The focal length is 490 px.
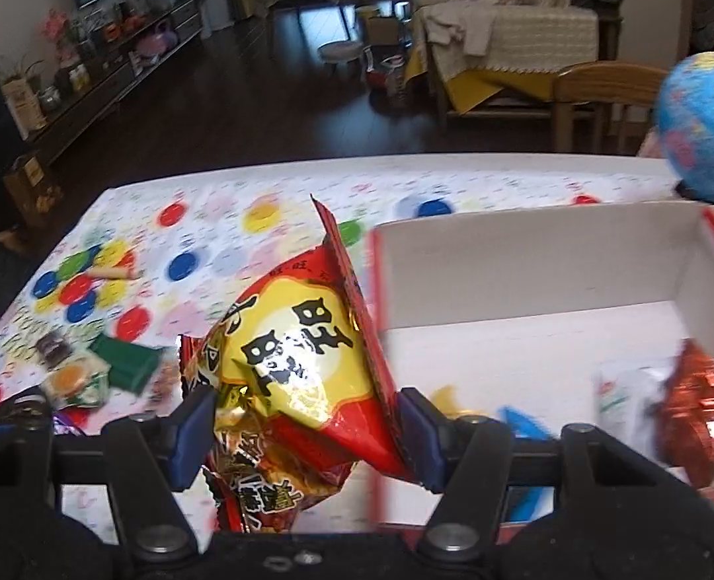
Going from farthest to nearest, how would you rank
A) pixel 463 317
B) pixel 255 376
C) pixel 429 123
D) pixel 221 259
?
pixel 429 123 → pixel 221 259 → pixel 463 317 → pixel 255 376

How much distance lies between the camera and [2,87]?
190.4 cm

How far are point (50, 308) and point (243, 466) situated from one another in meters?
0.481

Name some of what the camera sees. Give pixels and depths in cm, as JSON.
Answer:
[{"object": "white packet", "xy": [625, 400], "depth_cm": 29.8}, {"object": "red foil snack", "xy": [694, 407], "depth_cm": 26.1}, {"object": "red box", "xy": [552, 288], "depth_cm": 38.4}]

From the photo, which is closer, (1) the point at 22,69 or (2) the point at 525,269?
(2) the point at 525,269

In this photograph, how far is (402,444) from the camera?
11.8 centimetres

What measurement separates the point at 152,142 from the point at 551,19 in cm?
210.6

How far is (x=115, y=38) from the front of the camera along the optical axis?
2839 millimetres

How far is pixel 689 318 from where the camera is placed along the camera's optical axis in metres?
0.362

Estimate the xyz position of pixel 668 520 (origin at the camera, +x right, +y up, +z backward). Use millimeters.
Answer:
(46, -33, -55)

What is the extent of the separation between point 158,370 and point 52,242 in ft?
6.441

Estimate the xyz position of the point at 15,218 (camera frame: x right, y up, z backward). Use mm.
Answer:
(-1688, 356, -2012)

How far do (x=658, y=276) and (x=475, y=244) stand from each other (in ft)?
0.587

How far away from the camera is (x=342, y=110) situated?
243.8 cm

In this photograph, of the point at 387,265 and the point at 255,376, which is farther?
the point at 387,265

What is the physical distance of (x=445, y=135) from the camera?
208.1cm

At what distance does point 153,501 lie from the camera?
2.47 inches

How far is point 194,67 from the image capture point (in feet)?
11.086
